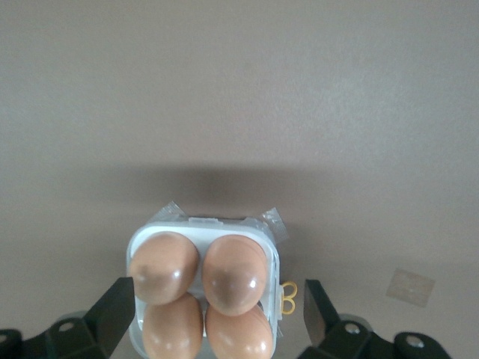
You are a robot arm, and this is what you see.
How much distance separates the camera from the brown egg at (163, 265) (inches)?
about 7 in
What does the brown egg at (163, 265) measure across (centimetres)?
about 4 cm
